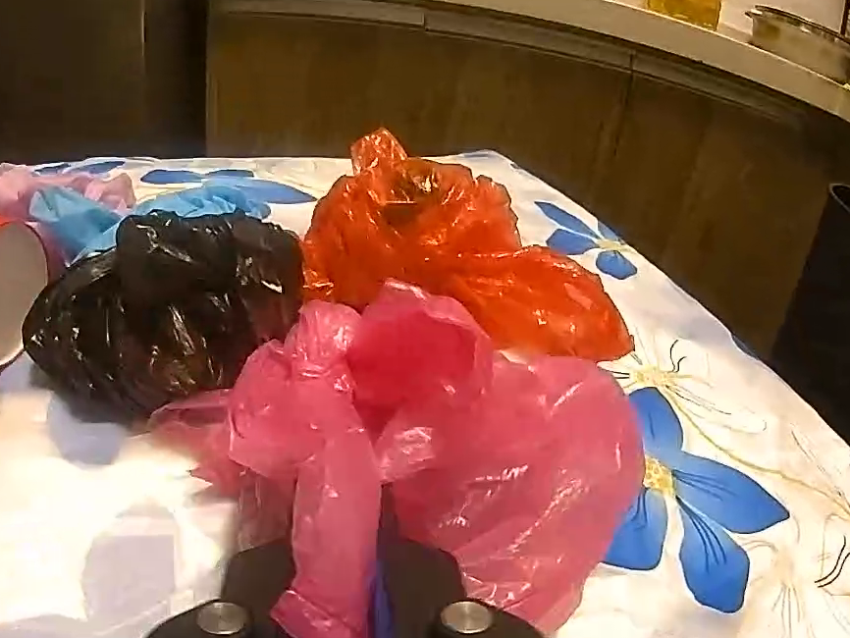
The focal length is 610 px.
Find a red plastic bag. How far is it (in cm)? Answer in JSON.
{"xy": [447, 254], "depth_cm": 20.8}
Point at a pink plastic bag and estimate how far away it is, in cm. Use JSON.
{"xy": [447, 438], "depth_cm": 11.9}
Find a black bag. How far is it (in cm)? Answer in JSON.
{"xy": [168, 311], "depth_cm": 16.4}
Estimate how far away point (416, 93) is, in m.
0.797
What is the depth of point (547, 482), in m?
0.120
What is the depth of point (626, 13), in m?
0.651
